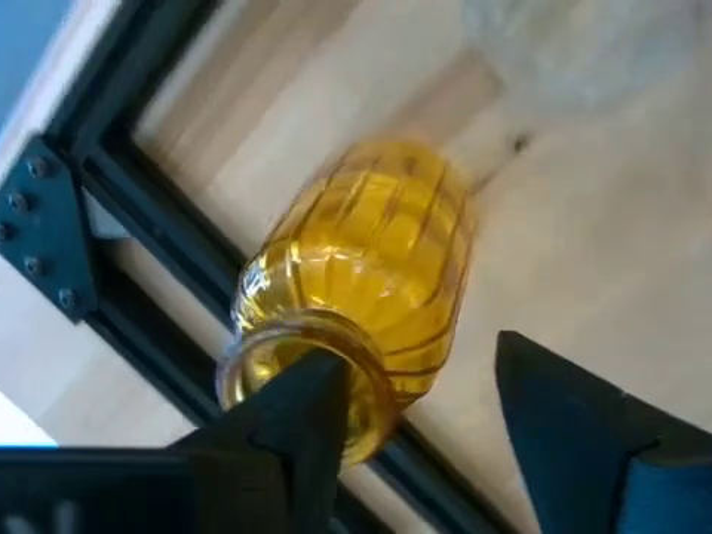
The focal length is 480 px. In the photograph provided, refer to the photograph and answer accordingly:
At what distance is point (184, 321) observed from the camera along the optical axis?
232mm

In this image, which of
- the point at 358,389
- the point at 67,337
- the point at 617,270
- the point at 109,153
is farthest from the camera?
the point at 67,337

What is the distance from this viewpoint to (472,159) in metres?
0.17

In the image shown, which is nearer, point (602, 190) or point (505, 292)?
point (602, 190)

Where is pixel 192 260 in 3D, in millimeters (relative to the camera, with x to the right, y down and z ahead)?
(-67, -3, 203)

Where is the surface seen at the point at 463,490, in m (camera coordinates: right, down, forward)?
(0.051, 0.105, 0.222)

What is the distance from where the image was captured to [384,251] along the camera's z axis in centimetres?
10.5

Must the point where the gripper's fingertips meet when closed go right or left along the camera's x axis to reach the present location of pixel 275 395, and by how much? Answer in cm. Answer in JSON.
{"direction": "left", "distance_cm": 2.9}

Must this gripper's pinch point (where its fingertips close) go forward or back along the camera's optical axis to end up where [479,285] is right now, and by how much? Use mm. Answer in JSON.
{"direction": "forward", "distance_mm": 82}

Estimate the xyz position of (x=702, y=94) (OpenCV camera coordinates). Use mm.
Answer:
(113, -56, 149)

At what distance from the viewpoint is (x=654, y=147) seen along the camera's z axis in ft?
0.52

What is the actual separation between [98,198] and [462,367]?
166 millimetres

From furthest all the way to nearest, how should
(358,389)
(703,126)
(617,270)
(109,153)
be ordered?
1. (109,153)
2. (617,270)
3. (703,126)
4. (358,389)

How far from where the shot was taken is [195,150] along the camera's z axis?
204 millimetres

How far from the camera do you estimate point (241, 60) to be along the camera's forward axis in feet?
0.61

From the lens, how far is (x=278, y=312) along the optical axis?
103 millimetres

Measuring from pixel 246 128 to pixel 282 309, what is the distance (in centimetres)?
11.6

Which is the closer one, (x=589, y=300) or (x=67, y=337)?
(x=589, y=300)

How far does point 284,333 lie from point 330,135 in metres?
0.11

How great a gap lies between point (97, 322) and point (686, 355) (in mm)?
250

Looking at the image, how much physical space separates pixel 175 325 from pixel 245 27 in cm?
13.5

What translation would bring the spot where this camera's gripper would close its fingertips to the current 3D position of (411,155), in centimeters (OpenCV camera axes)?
(0.2, -5.8, 5.4)

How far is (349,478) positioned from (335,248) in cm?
17.2

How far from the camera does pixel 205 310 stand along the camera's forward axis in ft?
0.74

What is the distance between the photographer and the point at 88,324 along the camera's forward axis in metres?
0.23

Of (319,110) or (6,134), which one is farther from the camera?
(6,134)

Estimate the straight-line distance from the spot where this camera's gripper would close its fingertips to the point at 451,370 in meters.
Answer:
0.10
